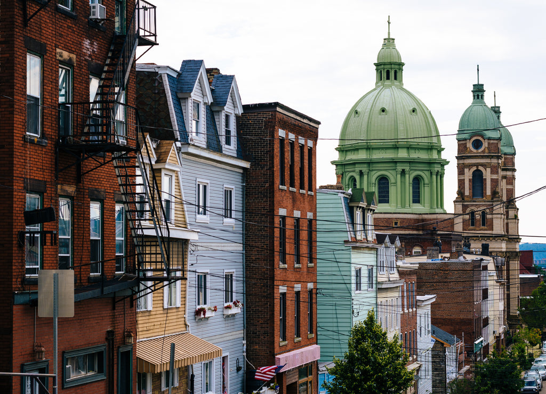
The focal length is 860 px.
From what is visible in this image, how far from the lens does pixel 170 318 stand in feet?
96.5

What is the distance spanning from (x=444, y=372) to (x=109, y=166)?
4930 centimetres

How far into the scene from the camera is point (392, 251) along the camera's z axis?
2201 inches

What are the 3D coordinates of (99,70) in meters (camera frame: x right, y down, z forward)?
(-4.76, -3.48, 23.59)

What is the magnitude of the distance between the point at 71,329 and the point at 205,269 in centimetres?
1165

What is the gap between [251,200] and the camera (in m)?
37.2

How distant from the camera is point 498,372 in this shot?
60750 mm

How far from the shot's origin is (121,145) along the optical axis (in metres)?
21.5

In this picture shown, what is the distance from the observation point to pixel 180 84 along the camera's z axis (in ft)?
107

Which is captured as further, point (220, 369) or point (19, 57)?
point (220, 369)

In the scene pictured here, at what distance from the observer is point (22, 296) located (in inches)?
778

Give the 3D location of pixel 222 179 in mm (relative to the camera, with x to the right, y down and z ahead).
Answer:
(-2064, -702, 34781)

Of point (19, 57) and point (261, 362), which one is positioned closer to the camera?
point (19, 57)

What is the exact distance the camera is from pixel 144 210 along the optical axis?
986 inches

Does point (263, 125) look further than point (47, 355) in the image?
Yes

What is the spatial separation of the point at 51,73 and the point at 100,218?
426 centimetres

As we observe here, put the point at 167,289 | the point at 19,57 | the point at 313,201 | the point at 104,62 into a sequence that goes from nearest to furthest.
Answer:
the point at 19,57 → the point at 104,62 → the point at 167,289 → the point at 313,201

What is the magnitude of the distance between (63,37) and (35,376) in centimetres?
892

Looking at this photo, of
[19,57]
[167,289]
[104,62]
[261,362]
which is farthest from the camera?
[261,362]

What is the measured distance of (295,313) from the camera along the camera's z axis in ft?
131

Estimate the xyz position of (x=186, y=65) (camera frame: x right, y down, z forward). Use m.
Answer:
(-3.37, -5.11, 33.34)

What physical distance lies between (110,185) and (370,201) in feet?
99.2

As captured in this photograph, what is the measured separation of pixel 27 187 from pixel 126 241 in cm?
511
